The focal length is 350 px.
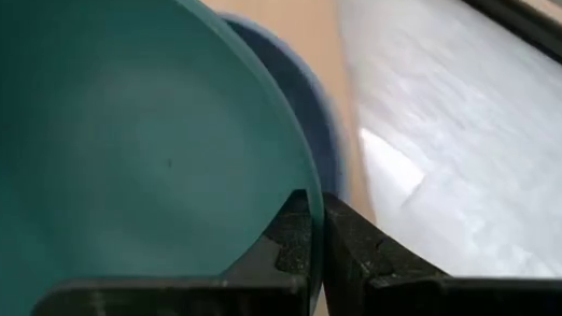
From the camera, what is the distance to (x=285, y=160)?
11.0cm

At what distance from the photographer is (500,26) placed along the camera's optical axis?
0.344m

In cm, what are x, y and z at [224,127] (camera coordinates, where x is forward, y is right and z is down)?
(12.3, -2.0, -1.1)

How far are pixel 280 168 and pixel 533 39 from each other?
34.8 centimetres

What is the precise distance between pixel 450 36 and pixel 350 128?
8.67 inches

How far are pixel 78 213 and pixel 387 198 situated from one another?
27.6 centimetres

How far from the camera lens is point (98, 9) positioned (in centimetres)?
11.0

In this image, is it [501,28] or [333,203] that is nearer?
[333,203]

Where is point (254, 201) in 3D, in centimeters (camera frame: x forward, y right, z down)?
(12.6, -1.0, 1.6)

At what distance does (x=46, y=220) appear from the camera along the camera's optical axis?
15.0 cm

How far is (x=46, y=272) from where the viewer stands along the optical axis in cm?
15.0

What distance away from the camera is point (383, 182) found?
13.72 inches

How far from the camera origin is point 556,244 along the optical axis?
11.88 inches

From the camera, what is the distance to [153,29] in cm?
11.0

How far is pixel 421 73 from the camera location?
1.168ft

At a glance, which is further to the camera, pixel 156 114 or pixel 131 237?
pixel 131 237

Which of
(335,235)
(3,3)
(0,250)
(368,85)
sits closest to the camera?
(335,235)

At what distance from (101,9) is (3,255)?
11.2 cm

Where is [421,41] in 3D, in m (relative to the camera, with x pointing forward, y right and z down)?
(0.362, 0.150, -0.125)

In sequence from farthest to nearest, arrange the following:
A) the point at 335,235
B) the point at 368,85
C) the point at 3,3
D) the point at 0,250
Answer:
the point at 368,85, the point at 0,250, the point at 3,3, the point at 335,235

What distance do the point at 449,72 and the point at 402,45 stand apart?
0.186 ft

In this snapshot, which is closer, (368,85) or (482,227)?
(482,227)

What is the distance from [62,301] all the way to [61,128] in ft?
0.423
